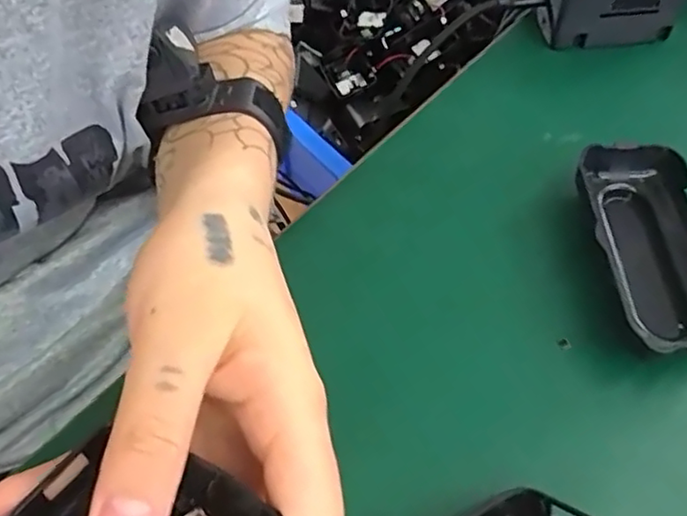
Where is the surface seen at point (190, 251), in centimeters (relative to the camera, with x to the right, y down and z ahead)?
(-4.5, -0.2, 18.2)

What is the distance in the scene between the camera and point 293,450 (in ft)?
0.533

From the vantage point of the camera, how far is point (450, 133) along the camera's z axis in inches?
14.00

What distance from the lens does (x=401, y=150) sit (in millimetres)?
375

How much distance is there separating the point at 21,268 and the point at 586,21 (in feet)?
1.129

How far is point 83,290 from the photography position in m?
0.346

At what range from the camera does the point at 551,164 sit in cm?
33.2

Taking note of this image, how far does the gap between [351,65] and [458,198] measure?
1.028 feet

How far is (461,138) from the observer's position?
13.85 inches

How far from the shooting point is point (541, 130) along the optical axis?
343mm

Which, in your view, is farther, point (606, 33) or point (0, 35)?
point (606, 33)

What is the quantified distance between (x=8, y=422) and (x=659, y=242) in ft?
1.122

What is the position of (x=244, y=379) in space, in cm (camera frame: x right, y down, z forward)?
(-2.7, 3.4, 17.4)

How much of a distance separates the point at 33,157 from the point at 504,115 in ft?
0.798

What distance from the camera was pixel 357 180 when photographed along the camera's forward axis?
1.299 feet

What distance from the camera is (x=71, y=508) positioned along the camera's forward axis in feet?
0.581

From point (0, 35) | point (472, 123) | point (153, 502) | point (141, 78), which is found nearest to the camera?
point (153, 502)

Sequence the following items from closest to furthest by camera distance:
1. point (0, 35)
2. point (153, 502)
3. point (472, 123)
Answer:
1. point (153, 502)
2. point (0, 35)
3. point (472, 123)

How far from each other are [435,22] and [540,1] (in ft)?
0.843

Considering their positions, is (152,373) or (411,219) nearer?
(152,373)

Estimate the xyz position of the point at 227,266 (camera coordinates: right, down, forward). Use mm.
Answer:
(-34, 2, 184)

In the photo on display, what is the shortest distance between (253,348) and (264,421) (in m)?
0.020

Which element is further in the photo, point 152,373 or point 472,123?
point 472,123
